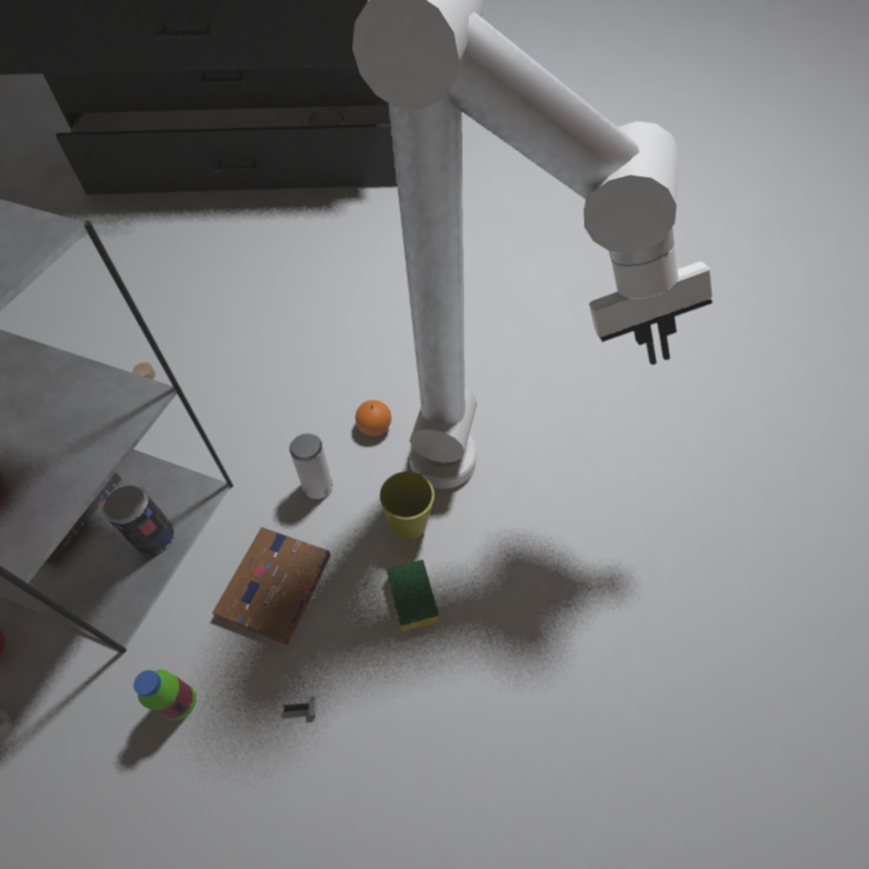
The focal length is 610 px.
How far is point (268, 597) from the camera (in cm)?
94.4
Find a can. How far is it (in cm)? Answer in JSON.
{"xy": [138, 519], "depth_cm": 90.9}
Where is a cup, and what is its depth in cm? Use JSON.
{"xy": [407, 502], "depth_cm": 103.8}
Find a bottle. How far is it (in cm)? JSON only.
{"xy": [165, 693], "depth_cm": 79.3}
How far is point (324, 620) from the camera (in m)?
0.945
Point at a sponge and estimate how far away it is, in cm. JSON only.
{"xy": [413, 595], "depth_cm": 93.2}
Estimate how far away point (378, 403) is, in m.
1.109
